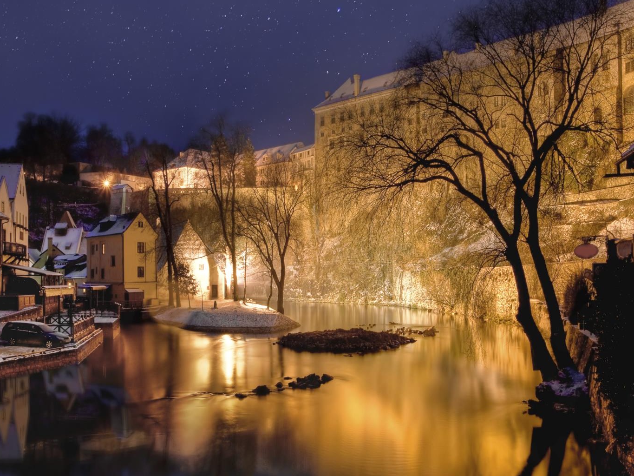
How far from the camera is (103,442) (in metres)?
14.7

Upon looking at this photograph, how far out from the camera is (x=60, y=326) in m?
28.9

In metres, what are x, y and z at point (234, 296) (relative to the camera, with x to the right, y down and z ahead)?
(-7.48, 5.36, 50.82)

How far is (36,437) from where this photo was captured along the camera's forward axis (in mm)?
15266

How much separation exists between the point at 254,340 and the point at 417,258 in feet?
89.0

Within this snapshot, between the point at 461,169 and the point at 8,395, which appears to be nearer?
the point at 8,395

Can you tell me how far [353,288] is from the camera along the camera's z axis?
215 ft

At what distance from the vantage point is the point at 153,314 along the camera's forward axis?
52.1 m

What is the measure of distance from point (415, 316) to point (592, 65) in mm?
35462

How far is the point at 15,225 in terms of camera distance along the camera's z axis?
54518 mm

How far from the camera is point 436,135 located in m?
17.7

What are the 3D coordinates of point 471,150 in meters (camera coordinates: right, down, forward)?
(4.91, -2.78, 17.42)

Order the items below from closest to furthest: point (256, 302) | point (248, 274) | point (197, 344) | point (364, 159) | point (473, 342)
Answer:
point (364, 159), point (473, 342), point (197, 344), point (256, 302), point (248, 274)

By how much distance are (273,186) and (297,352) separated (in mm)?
20949

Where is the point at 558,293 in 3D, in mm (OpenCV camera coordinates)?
(13182, 3030, 29807)

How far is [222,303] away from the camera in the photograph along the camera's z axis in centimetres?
4935

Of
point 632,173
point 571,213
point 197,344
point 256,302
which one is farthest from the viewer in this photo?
point 256,302

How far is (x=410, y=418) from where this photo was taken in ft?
57.7

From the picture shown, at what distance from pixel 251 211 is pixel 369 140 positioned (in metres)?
36.0

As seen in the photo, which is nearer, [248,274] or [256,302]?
[256,302]

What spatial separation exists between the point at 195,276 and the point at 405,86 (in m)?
45.6

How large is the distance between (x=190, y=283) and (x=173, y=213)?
1877 centimetres

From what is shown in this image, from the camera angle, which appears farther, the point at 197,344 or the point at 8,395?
the point at 197,344
